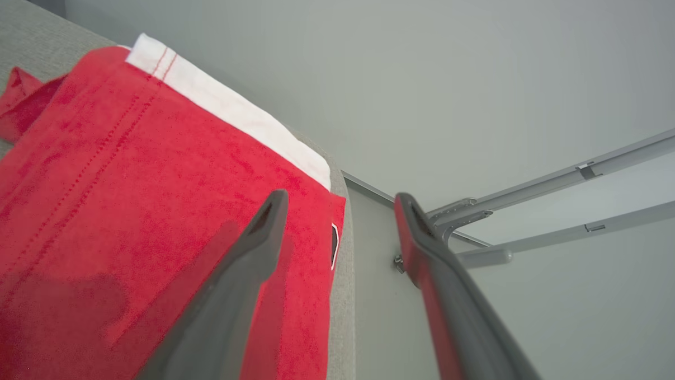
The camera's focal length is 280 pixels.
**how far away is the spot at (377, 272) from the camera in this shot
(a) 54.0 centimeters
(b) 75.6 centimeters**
b

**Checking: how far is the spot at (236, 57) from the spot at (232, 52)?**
1.0 centimeters

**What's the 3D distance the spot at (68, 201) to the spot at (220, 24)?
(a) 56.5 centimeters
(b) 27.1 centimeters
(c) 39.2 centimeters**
c

